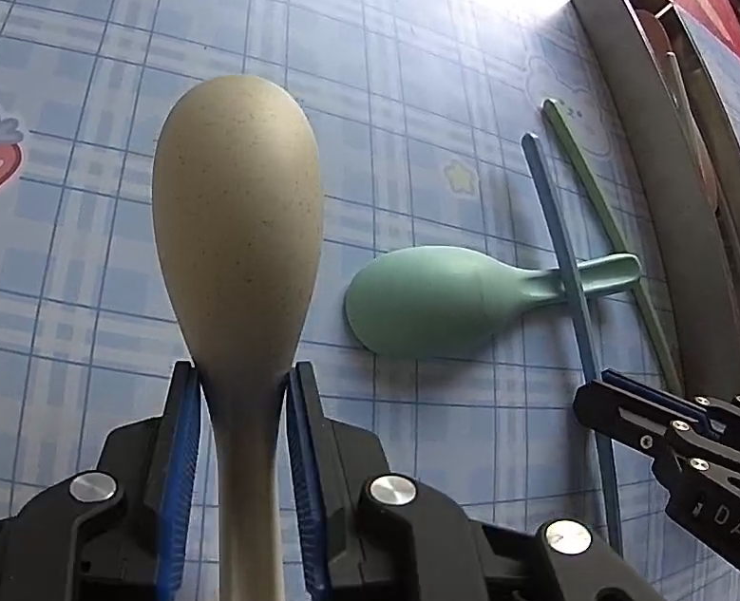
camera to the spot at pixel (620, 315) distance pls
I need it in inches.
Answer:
Approx. 10.2 in
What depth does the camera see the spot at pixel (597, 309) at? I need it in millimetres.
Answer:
Approx. 251 mm
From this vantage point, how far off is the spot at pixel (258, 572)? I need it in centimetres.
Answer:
Approx. 11.5 cm
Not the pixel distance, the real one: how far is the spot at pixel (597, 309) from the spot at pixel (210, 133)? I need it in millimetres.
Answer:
Approx. 199 mm
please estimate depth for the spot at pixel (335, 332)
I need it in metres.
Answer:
Approx. 0.181 m
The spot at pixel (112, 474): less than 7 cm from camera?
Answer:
No
